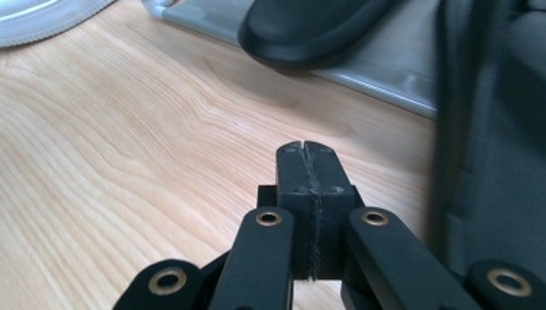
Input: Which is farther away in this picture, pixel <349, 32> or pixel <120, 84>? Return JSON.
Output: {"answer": "pixel <120, 84>"}
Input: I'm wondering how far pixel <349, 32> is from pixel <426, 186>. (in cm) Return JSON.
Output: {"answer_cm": 9.9}
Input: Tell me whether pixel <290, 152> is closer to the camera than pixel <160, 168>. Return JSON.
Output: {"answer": true}
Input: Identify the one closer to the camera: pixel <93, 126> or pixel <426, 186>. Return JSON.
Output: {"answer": "pixel <426, 186>"}
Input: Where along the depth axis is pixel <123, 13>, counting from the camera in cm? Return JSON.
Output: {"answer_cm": 32.8}
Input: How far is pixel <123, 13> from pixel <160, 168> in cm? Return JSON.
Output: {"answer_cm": 21.8}
